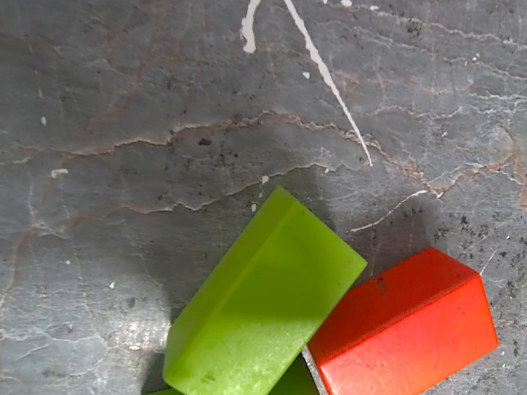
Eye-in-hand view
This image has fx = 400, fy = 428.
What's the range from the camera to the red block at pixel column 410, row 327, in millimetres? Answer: around 126 mm
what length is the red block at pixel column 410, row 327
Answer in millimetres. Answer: around 59 mm
